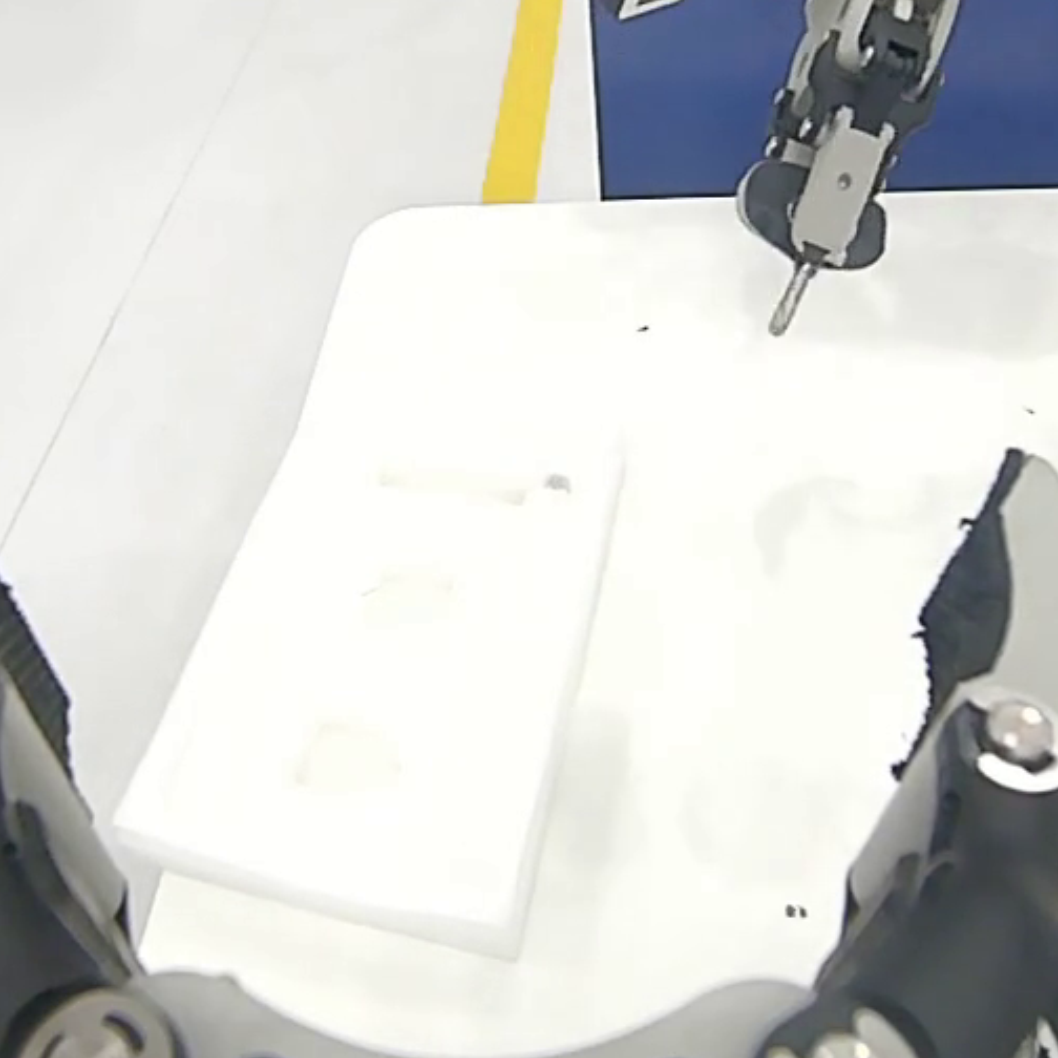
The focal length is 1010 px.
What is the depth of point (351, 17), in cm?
233.3
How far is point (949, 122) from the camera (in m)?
0.79
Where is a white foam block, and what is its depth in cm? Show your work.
Location: (360, 731)
Opposite edges: (207, 621), (570, 700)
Size in the image = √((570 - 207)² + (700 - 621)²) = 371 px
True size ≈ 20.2 cm
Depth = focal length · true size / size in the image = 1010 · 20.2 / 371 = 55.0 cm
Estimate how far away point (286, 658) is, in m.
0.54
